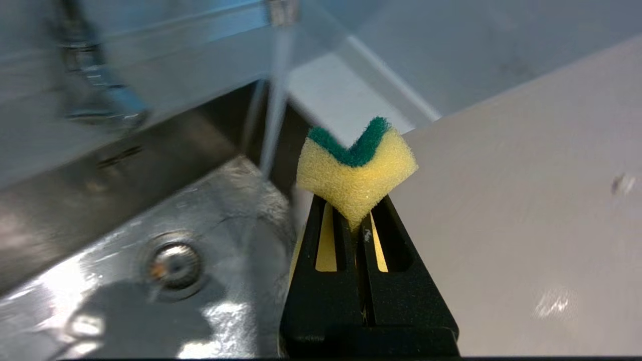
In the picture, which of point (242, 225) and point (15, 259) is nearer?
point (15, 259)

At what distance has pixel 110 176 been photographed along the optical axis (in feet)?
1.483

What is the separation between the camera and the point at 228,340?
53.1 cm

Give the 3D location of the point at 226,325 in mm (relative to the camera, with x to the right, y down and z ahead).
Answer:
(-164, 238, 544)

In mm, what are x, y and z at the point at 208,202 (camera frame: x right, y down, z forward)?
(-229, 37, 644)

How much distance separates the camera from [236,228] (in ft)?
2.107

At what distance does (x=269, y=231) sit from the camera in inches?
26.18

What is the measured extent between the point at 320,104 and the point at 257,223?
0.904ft

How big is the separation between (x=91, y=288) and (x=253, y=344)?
268mm

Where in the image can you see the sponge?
(356, 171)

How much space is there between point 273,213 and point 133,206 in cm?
26.1

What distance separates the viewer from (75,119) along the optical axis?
1.280ft

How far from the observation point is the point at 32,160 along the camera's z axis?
34.9 cm

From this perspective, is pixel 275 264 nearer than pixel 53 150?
No

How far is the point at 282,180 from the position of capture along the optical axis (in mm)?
684

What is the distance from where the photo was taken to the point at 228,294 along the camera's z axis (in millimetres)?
572

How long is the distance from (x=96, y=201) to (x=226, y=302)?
10.28 inches
